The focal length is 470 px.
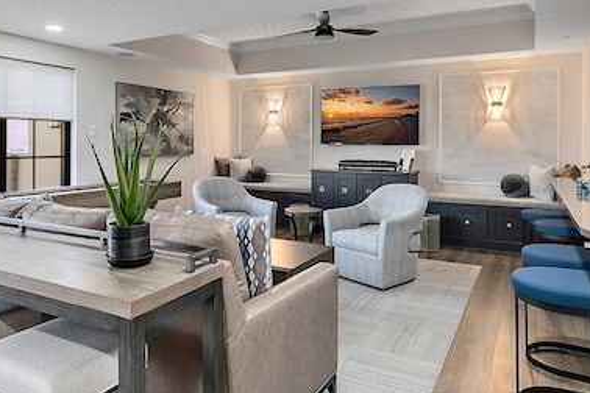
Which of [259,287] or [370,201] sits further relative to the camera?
[370,201]

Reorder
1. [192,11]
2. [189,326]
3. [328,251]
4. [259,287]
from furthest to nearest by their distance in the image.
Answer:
[192,11] > [328,251] > [259,287] > [189,326]

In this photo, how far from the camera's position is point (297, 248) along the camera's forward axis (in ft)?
10.5

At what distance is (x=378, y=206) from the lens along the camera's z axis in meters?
5.03

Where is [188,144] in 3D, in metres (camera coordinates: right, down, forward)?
(-1.63, -0.80, 6.88)

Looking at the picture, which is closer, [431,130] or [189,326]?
[189,326]

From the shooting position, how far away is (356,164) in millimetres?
6612

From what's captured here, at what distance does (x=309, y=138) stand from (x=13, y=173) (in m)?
4.21

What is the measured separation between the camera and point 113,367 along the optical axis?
151 cm

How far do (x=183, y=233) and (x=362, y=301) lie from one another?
2.51 metres

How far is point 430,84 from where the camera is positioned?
257 inches

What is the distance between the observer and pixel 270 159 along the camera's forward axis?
768 cm

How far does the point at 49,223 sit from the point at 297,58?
542 cm

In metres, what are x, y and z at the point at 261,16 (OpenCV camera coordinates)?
(-0.31, -1.64, 4.09)

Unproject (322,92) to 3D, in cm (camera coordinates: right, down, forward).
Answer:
(40, -161, 713)

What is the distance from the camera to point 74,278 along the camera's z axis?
1.42 m

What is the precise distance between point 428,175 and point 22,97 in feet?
16.8

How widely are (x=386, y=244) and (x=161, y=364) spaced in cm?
275

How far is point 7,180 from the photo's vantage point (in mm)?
4618

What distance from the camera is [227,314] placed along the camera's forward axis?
169cm

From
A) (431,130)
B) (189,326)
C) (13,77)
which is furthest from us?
(431,130)

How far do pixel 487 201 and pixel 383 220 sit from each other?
1832 mm

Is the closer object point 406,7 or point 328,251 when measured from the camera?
point 328,251
